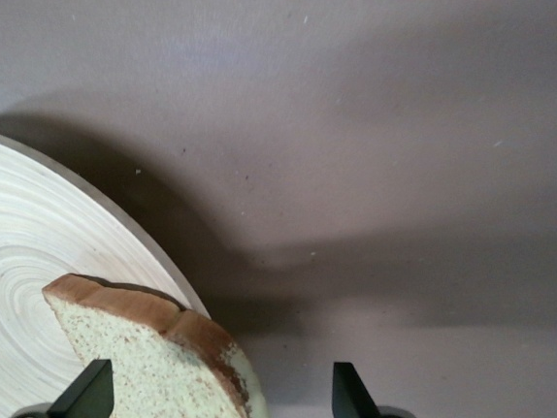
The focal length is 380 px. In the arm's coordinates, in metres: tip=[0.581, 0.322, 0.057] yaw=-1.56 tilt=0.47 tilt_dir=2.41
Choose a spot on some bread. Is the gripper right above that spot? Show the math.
Bread: at (186, 384)
Where the gripper would land: (226, 370)
Error right in the image: about -0.020 m
Error up in the image: about -0.017 m
Image right, in the arm's axes = (cos(yaw), sin(yaw)) = (cos(-1.56), sin(-1.56)) = (0.011, -1.000)
Image up, in the arm's axes = (-sin(yaw), cos(yaw)) = (1.000, 0.011)
Move = error right * image right + error up * image up = -0.020 * (0.011, -1.000) + (-0.017) * (1.000, 0.011) = (-0.017, 0.020) m
Target = tip + move = (0.581, 0.322) + (-0.017, 0.020) = (0.564, 0.342) m
Length of the move = sqrt((-0.017)^2 + 0.020^2) = 0.026 m
Lined up (within 0.02 m)? 0.026 >= 0.02, so no
